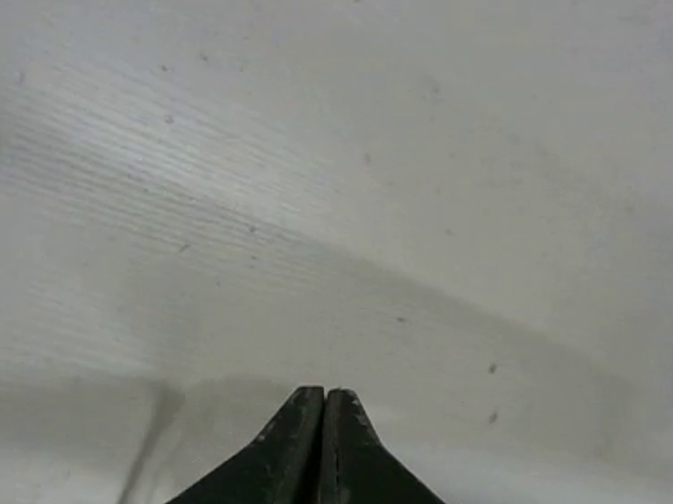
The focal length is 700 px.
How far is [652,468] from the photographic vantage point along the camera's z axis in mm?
465

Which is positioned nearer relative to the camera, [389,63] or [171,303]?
[171,303]

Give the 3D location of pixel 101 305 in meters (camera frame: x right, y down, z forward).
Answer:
(-0.080, 0.018, 0.239)

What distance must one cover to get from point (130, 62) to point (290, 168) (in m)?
0.071

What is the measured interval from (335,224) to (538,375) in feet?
0.536

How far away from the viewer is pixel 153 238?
25.0 cm

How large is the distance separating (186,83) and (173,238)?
0.055 metres

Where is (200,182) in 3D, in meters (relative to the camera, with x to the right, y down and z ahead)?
(-0.049, -0.025, 0.260)

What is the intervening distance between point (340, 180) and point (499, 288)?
114 mm

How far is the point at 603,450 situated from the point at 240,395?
26.7 centimetres

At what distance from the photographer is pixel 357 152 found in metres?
0.302

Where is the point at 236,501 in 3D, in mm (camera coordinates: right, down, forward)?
(-12, 30, 83)

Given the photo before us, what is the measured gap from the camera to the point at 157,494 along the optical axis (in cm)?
25.2

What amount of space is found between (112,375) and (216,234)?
6.3 centimetres

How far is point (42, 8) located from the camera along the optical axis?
0.744 feet

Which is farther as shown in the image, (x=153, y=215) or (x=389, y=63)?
(x=389, y=63)

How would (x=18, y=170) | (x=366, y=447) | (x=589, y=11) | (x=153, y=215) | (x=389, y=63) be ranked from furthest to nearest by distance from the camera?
(x=589, y=11)
(x=389, y=63)
(x=153, y=215)
(x=18, y=170)
(x=366, y=447)

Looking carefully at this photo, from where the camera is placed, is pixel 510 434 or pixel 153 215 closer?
pixel 153 215

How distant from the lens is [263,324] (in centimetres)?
27.7

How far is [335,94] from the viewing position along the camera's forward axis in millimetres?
294

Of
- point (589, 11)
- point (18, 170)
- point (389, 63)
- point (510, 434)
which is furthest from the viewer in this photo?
point (589, 11)

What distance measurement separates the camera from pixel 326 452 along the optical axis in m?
0.104

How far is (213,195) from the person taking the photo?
0.263 m
